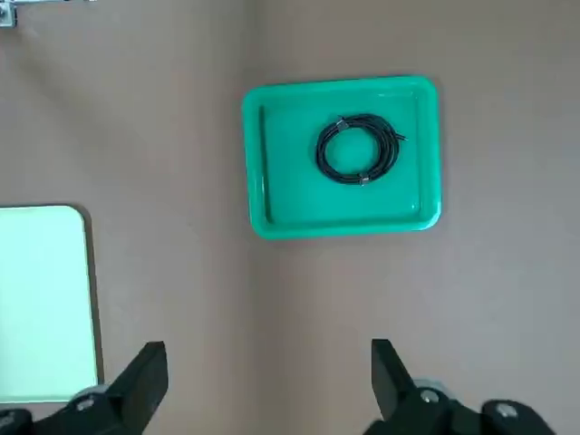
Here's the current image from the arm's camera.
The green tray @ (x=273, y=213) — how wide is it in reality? 339 mm
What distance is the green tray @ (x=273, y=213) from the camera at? 643 mm
